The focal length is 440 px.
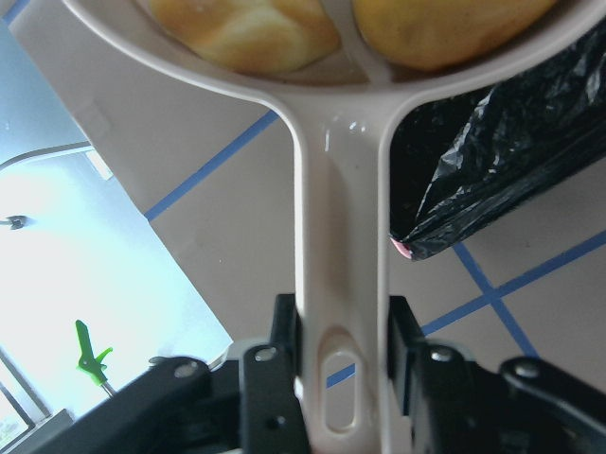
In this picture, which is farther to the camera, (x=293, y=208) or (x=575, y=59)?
(x=293, y=208)

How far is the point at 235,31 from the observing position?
0.493 ft

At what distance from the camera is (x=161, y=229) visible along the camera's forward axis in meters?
0.466

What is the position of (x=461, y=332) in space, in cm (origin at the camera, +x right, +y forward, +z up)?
(14.3, 40.5, -9.9)

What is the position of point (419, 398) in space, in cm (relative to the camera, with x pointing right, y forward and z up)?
(2.5, 9.8, -3.9)

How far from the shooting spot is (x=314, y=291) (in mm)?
142

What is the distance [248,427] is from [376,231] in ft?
0.250

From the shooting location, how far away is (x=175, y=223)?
0.461m

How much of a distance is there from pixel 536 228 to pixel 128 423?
37.2 centimetres

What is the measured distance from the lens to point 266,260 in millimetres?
444

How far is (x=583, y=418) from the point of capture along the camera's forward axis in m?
0.088

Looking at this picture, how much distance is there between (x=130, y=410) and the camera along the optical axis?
88 mm

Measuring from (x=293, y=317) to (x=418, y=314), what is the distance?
300 millimetres

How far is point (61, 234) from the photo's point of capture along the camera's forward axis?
180.6 cm

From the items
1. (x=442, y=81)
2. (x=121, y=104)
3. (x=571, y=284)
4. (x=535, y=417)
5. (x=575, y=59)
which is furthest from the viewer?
(x=121, y=104)

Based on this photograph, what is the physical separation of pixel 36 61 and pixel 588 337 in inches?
23.86

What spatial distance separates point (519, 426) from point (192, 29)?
152 millimetres

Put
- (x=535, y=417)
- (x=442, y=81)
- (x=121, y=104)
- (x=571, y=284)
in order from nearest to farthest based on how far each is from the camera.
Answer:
(x=535, y=417)
(x=442, y=81)
(x=571, y=284)
(x=121, y=104)

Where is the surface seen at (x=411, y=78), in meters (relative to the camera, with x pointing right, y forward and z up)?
(0.036, 0.153, 0.052)

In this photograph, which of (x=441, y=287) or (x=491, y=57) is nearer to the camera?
(x=491, y=57)

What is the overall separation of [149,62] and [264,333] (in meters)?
0.365

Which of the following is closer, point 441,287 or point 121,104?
point 441,287

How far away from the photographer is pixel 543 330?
1.270 feet
